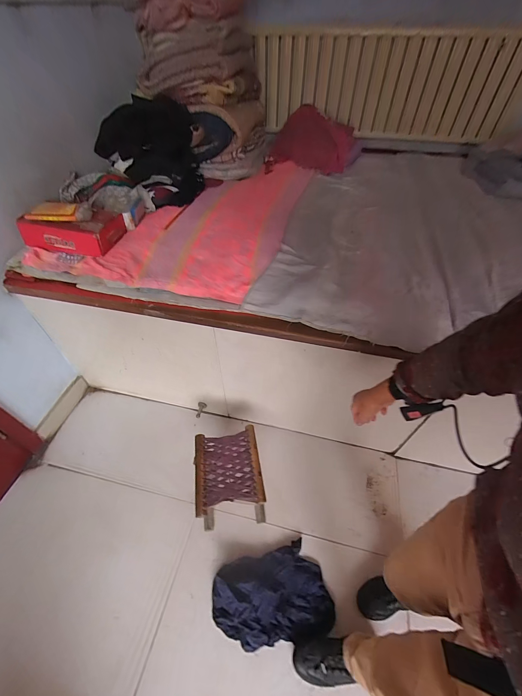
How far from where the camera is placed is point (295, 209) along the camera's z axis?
1.45 meters

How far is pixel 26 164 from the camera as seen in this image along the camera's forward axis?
4.069ft

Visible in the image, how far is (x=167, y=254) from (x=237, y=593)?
1.16 metres

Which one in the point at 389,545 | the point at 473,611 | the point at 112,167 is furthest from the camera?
the point at 112,167

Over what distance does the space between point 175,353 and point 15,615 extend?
104.2cm

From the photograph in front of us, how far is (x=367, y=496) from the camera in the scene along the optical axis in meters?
1.18

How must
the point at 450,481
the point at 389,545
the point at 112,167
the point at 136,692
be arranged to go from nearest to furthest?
1. the point at 136,692
2. the point at 389,545
3. the point at 450,481
4. the point at 112,167

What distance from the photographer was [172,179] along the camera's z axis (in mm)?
1448

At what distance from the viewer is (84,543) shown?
112.7cm

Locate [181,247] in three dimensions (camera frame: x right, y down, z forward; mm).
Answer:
(-302, -385, 1100)

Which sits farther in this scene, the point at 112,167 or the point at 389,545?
the point at 112,167

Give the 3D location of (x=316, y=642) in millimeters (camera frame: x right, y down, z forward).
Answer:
(167, 888, 871)

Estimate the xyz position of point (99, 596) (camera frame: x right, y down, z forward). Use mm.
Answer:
(-573, 880, 1020)

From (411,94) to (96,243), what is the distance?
2093mm

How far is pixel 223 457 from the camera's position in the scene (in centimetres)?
104.3

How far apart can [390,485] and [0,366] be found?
5.661 ft

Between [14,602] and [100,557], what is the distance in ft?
0.94

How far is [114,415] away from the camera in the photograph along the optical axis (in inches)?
57.38

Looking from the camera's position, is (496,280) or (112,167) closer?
(496,280)

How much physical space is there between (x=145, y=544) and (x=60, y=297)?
3.220 feet

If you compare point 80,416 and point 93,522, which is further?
point 80,416

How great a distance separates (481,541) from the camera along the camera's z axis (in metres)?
0.32

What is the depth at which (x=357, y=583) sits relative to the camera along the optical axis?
999 mm
